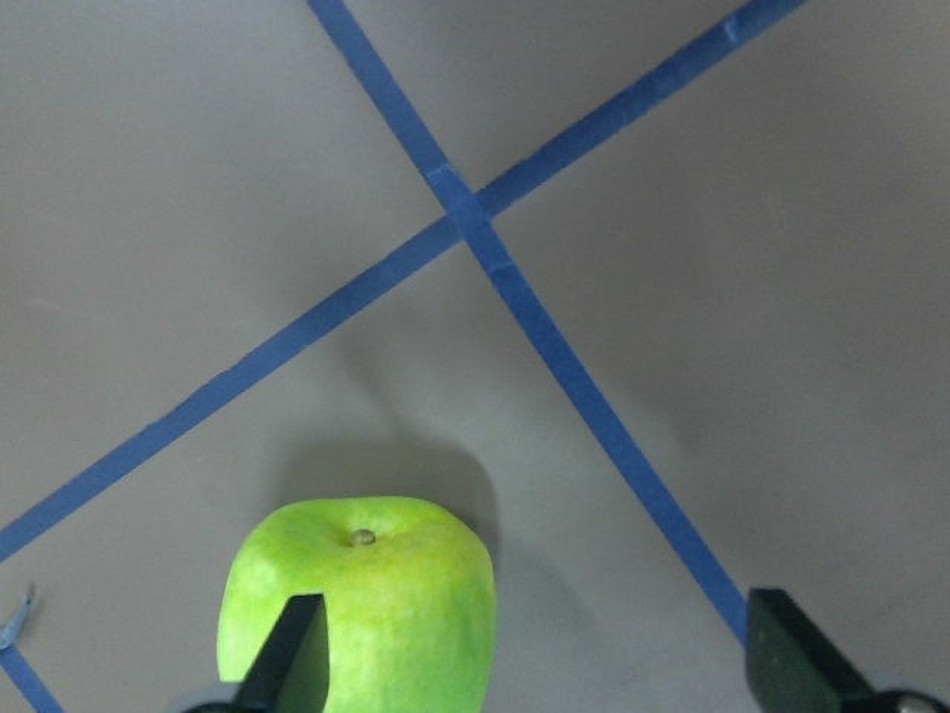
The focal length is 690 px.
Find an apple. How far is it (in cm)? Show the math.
Position in the image: (401, 571)
Edges: (221, 604), (495, 604)
Size in pixels = 495 - 221 = 274 px
Real size ≈ 7.5 cm
Depth = focal length × real size / size in pixels = 690 × 7.5 / 274 = 18.9 cm
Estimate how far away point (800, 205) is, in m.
0.216
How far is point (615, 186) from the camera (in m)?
0.220
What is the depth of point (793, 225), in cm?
21.7
